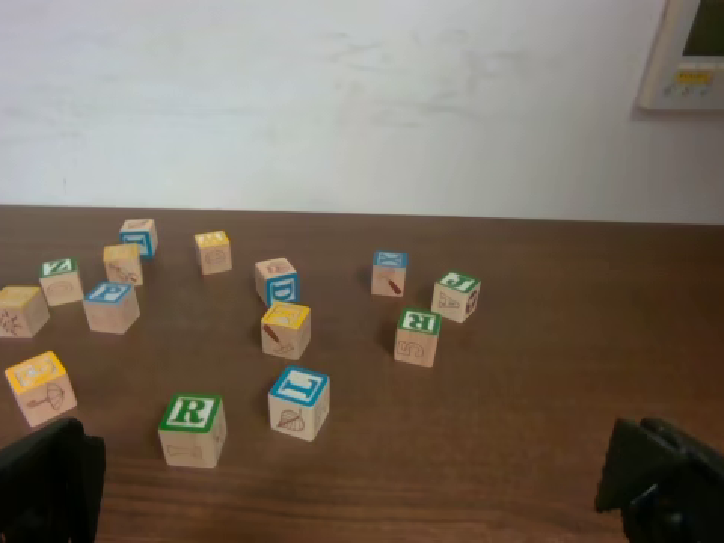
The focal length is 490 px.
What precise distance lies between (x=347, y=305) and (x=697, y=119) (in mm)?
497

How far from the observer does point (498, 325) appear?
446 millimetres

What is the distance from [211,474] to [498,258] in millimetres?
391

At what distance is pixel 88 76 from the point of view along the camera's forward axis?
55.3 cm

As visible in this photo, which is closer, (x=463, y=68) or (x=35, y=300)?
(x=35, y=300)

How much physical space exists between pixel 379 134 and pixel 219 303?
298 millimetres

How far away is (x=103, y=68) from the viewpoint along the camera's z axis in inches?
21.68

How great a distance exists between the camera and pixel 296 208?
25.72 inches

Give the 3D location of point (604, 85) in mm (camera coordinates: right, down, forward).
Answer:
(284, -219, 591)

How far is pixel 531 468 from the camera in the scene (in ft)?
1.015

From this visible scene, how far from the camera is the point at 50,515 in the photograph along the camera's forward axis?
0.234 feet

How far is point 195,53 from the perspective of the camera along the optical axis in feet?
1.800

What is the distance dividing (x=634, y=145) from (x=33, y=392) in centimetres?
68.3

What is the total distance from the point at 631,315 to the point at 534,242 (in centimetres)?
16.0

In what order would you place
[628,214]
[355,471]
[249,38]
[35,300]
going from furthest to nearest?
[628,214] > [249,38] > [35,300] > [355,471]

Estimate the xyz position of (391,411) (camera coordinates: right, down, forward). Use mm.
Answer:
(20, 98, 345)

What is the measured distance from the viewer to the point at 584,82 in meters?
0.589

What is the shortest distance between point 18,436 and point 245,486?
158 millimetres

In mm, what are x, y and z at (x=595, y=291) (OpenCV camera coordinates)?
(234, 20, 509)

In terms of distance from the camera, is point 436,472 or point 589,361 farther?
point 589,361

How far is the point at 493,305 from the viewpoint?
0.474m

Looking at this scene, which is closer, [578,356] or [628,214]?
[578,356]

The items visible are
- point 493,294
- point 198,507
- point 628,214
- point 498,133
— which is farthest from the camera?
point 628,214
